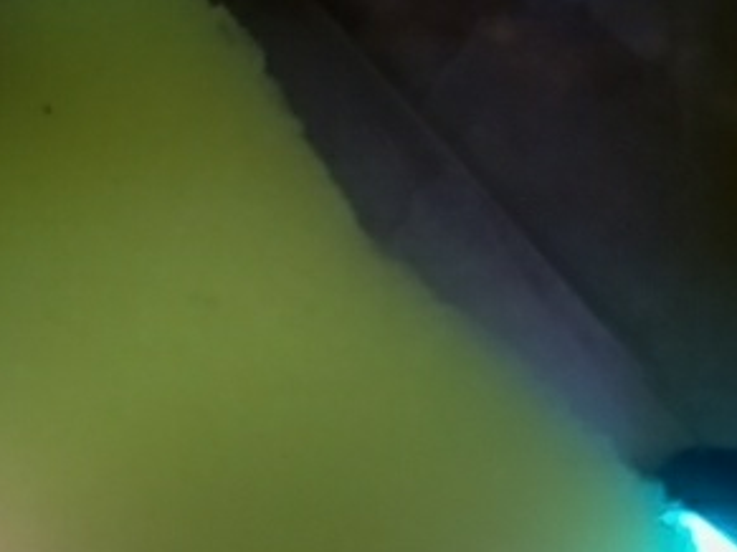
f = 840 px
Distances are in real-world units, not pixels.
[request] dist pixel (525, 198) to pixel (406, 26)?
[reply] 2.1 centimetres
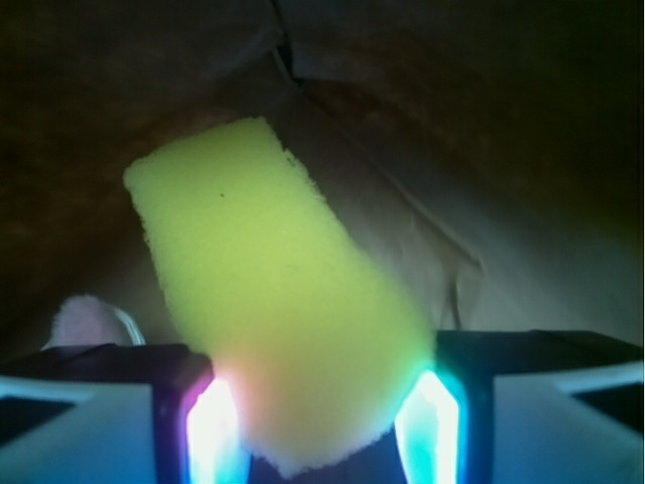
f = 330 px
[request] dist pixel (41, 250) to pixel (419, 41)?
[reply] 13.2 centimetres
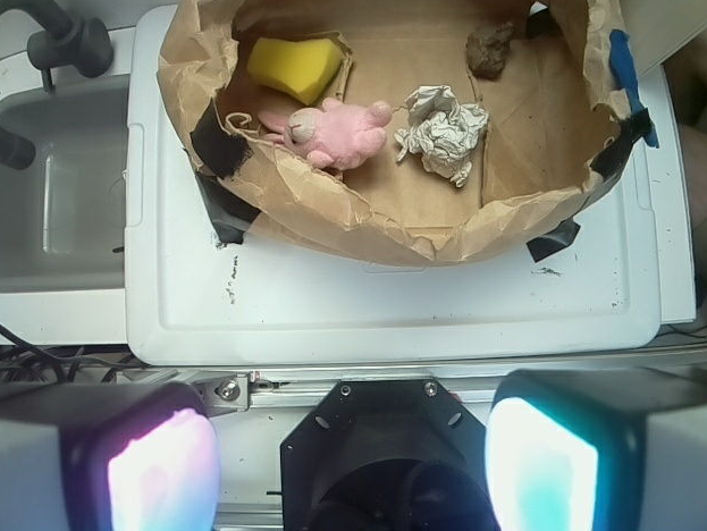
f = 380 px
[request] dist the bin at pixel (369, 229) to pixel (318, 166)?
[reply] 11.0 centimetres
